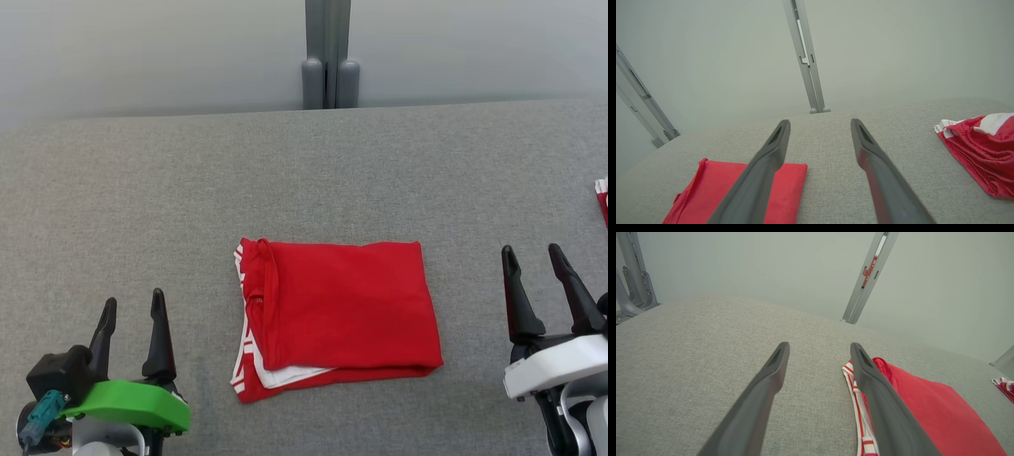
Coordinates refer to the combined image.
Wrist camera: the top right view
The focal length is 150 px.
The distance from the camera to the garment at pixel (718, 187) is 9.0 inches.
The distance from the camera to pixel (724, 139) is 17.4 inches.
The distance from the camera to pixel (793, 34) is 25.3 inches.
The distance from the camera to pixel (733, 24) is 25.7 inches.
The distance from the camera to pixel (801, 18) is 23.7 inches.
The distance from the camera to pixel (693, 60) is 29.9 inches.
